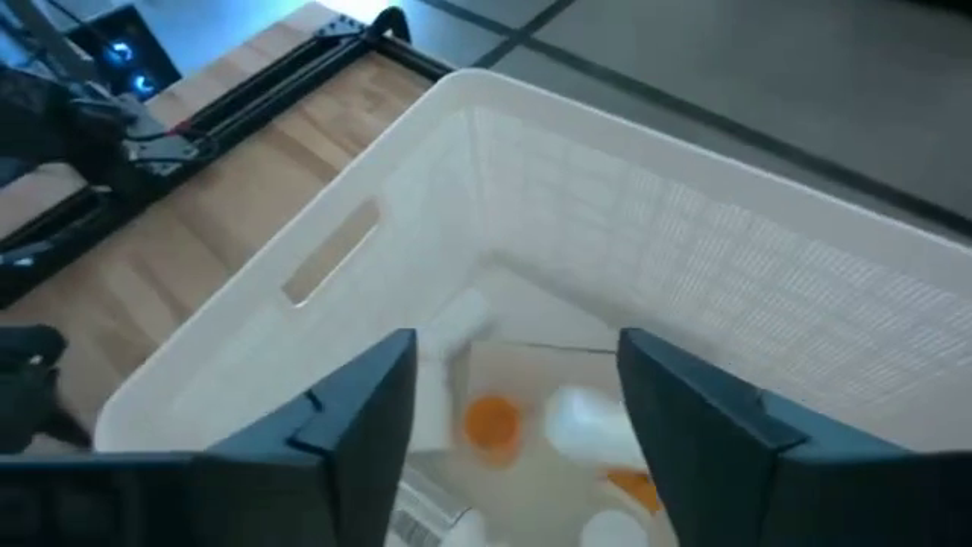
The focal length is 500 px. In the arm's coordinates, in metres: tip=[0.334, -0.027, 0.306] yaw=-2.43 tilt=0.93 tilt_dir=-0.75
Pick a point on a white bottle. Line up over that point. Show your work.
White bottle: pixel (585, 418)
Going straight down, the gripper lands at: (557, 519)
Error right in the image ≈ 0.026 m
Error up in the image ≈ 0.062 m
Image right, in the arm's axes = (cos(yaw), sin(yaw)) = (cos(-2.43), sin(-2.43)) = (-0.757, -0.653)
Image up, in the arm's axes = (-sin(yaw), cos(yaw)) = (0.653, -0.757)
Move = error right · image right + error up · image up = 0.026 · (-0.757, -0.653) + 0.062 · (0.653, -0.757) = (0.021, -0.064) m
Goal = tip + move = (0.334, -0.027) + (0.021, -0.064) = (0.355, -0.091) m
Length of the move = √(0.021² + (-0.064)²) = 0.067 m
Already lined up (within 0.02 m)? 0.067 ≥ 0.02, so no
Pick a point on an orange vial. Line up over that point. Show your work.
Orange vial: pixel (489, 421)
Going straight down, the gripper lands at: (557, 519)
Error right in the image ≈ -0.046 m
Error up in the image ≈ 0.063 m
Image right, in the arm's axes = (cos(yaw), sin(yaw)) = (cos(-2.43), sin(-2.43)) = (-0.757, -0.653)
Image up, in the arm's axes = (-sin(yaw), cos(yaw)) = (0.653, -0.757)
Move = error right · image right + error up · image up = -0.046 · (-0.757, -0.653) + 0.063 · (0.653, -0.757) = (0.076, -0.018) m
Goal = tip + move = (0.334, -0.027) + (0.076, -0.018) = (0.410, -0.045) m
Length of the move = √(0.076² + (-0.018)²) = 0.078 m
Already lined up (within 0.02 m)? 0.078 ≥ 0.02, so no
